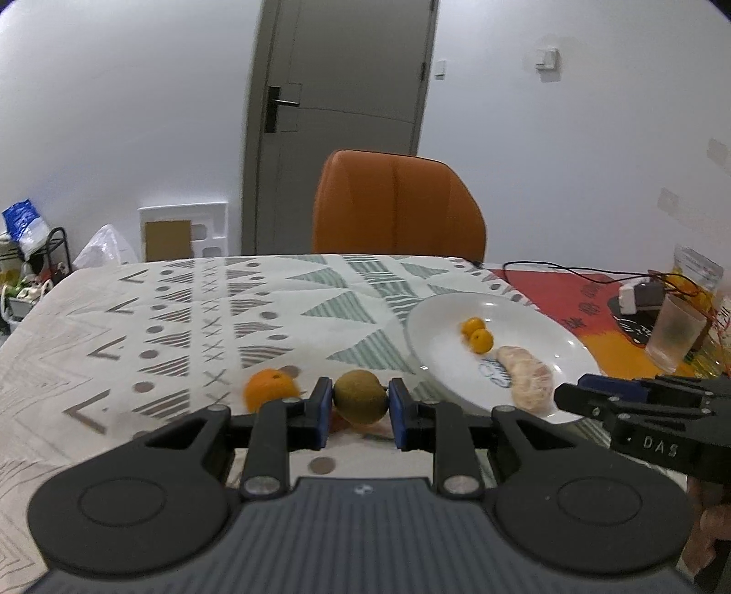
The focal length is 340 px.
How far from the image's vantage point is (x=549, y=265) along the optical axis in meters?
0.692

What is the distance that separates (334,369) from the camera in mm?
288

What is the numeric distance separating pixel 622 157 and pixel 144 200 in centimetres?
190.4

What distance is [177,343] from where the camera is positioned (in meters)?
0.289

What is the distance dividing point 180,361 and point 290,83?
1529 mm

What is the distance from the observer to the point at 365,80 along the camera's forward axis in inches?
55.85

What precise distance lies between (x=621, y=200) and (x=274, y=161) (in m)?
1.441

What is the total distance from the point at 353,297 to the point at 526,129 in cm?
102.2

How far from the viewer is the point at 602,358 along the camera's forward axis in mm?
373

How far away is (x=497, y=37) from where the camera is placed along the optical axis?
38.38 inches

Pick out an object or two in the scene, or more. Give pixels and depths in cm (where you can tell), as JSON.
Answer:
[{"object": "cup", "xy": [676, 338]}, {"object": "brown-green kiwi", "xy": [360, 400], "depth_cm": 13.5}, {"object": "white plate", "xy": [439, 320], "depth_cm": 34.9}, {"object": "orange", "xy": [270, 389], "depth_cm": 22.4}]

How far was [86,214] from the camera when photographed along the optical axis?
124.5 centimetres

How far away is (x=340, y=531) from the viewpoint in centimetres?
4.7

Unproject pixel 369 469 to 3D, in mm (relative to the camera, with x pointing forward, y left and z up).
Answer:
(209, -4, -111)

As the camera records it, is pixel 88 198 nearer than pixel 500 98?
No

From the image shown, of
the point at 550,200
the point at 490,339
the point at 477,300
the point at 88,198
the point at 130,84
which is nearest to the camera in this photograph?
the point at 490,339

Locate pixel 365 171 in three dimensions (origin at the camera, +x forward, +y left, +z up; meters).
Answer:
(0.749, -0.006, 0.311)

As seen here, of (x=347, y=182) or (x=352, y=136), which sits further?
(x=352, y=136)
